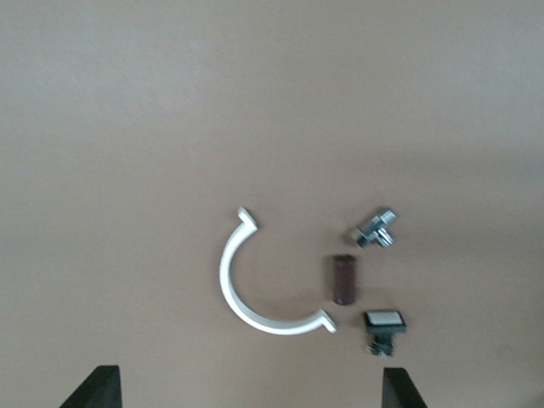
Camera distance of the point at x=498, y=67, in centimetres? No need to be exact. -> About 53 centimetres from the camera.
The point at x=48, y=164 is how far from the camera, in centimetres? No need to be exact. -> About 56 centimetres from the camera.
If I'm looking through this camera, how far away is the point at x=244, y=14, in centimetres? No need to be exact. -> I'd say 52 centimetres.
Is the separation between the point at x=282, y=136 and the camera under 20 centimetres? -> no
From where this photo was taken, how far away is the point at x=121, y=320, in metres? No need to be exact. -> Close to 0.60 metres.
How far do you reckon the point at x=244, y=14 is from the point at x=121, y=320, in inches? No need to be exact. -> It's about 17 inches.
